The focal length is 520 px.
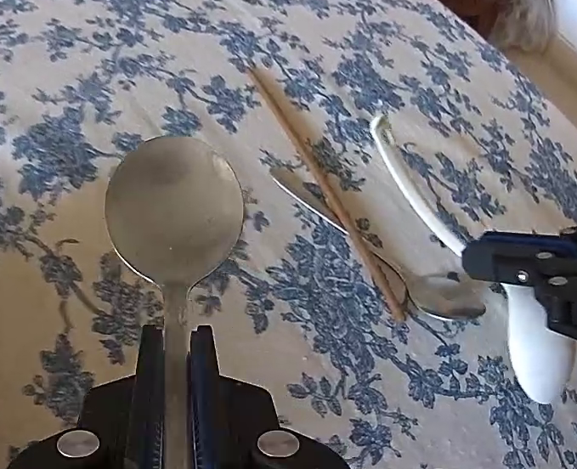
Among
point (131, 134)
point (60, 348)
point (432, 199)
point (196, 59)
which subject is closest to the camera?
point (60, 348)

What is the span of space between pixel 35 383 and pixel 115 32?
0.270m

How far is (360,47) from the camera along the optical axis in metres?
0.417

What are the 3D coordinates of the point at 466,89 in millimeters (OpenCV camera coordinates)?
(155, -119, 415)

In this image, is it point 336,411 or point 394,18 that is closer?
point 336,411

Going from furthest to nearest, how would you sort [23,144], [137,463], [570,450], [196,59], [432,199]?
[196,59] > [432,199] > [23,144] > [570,450] > [137,463]

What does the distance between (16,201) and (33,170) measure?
0.024 metres

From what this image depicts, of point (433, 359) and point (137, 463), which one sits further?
point (433, 359)

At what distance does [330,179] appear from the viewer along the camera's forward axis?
12.30 inches

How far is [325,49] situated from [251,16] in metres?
0.069

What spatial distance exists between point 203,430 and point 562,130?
447 millimetres

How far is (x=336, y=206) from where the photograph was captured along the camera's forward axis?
11.64 inches

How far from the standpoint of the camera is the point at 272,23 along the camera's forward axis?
0.409 metres

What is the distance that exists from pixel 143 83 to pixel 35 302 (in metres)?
0.173

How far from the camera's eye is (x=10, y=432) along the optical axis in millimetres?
184

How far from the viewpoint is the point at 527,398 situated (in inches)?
10.01

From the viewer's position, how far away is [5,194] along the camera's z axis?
251 millimetres

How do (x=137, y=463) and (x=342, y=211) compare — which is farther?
(x=342, y=211)

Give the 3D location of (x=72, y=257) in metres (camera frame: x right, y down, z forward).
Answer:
(-0.105, 0.012, 0.241)

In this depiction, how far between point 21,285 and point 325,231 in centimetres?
16.1

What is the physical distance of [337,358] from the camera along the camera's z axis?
244 mm

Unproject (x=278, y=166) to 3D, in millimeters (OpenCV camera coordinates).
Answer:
(-6, -40, 309)

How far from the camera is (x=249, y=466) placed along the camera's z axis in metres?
0.080
